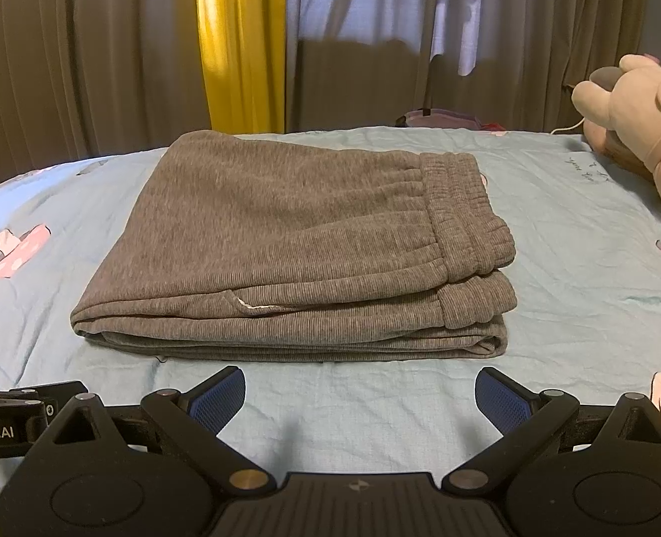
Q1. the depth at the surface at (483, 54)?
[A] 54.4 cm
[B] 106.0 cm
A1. B

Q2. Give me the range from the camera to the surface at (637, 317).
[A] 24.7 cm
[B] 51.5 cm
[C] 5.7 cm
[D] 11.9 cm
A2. A

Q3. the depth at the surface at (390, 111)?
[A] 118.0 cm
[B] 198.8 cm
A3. A

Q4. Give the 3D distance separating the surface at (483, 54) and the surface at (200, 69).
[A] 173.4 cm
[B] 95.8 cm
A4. B

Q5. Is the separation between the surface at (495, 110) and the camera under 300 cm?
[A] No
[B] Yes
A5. B

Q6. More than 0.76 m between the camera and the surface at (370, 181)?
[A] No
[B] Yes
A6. A

